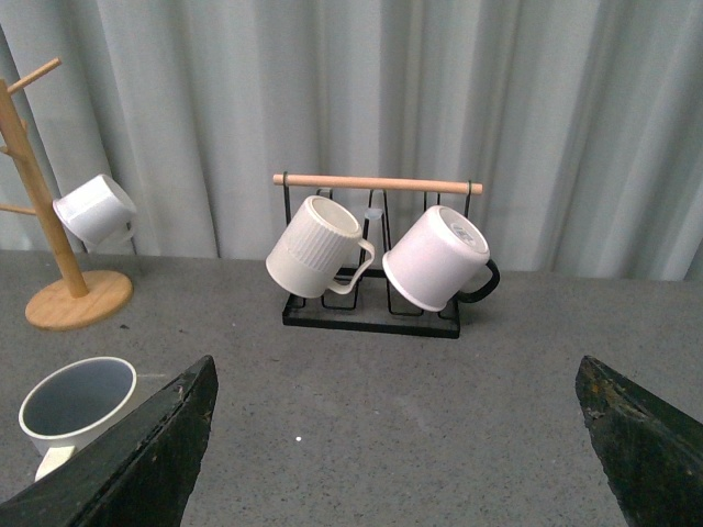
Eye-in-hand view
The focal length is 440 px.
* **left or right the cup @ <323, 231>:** left
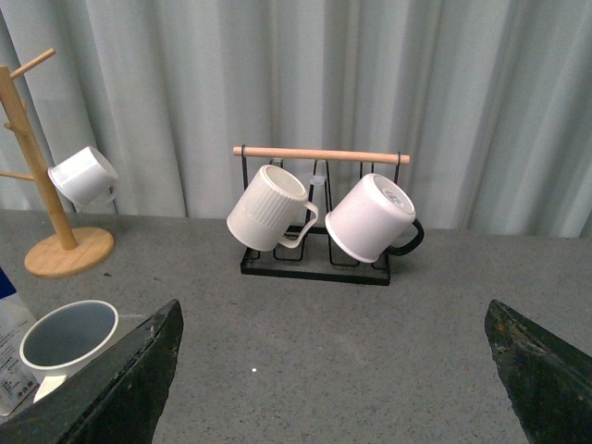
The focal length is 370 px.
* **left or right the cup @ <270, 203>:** left
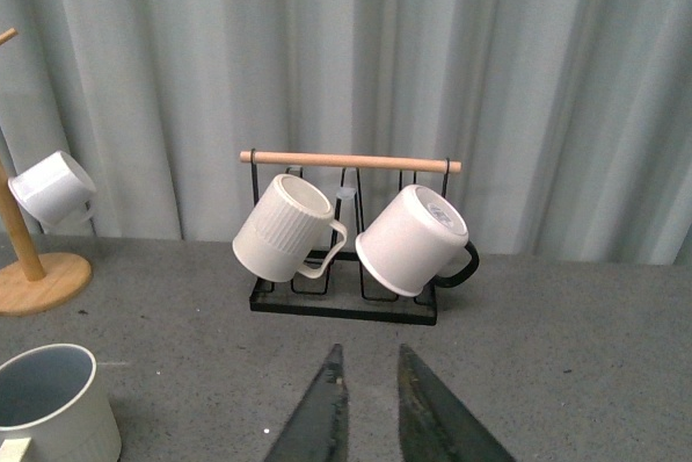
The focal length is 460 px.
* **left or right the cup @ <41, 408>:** left
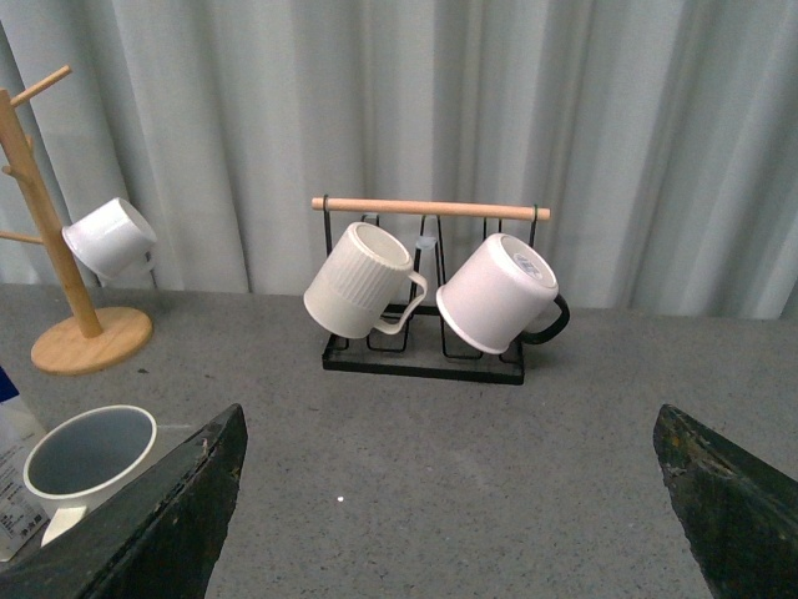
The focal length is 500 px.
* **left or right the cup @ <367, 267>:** left
